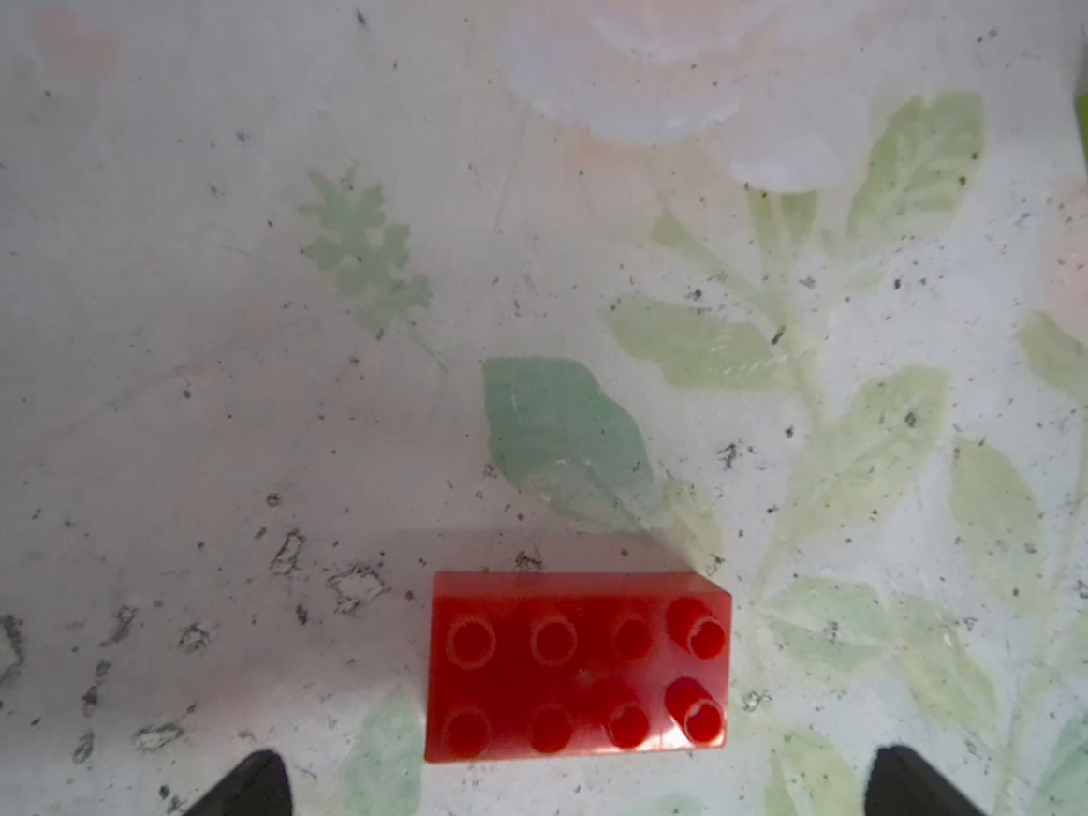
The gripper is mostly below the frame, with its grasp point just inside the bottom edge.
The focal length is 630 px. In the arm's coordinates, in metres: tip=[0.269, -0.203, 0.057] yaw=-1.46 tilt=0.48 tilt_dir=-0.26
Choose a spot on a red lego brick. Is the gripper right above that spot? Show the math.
Red lego brick: pixel (572, 663)
Where the gripper would land: (558, 694)
Offset right in the image ≈ 0.003 m
Offset up in the image ≈ 0.005 m
Image right, in the arm's axes = (cos(yaw), sin(yaw)) = (cos(-1.46), sin(-1.46)) = (0.111, -0.994)
Image up, in the arm's axes = (-sin(yaw), cos(yaw)) = (0.994, 0.111)
Move = offset right × image right + offset up × image up = 0.003 × (0.111, -0.994) + 0.005 × (0.994, 0.111) = (0.005, -0.002) m
Goal = tip + move = (0.269, -0.203) + (0.005, -0.002) = (0.274, -0.205) m
Length of the move = √(0.005² + (-0.002)²) = 0.005 m
Lined up (within 0.02 m)? 0.005 < 0.02, so yes
